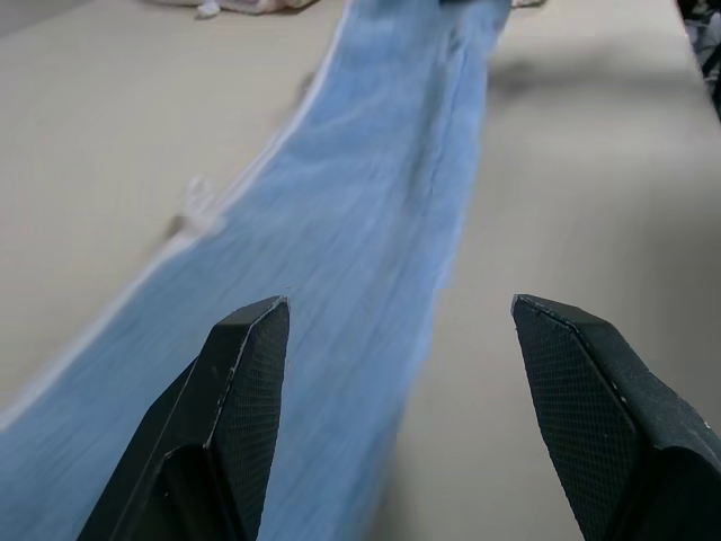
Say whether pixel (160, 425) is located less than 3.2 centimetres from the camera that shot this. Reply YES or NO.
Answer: NO.
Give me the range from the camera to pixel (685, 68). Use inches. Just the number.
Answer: 11.7
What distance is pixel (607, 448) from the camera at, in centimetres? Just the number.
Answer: 6.5
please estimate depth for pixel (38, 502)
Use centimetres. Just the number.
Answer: 11.5
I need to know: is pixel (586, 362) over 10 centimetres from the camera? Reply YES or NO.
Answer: NO.
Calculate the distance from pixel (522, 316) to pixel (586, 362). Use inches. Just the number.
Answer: 1.2
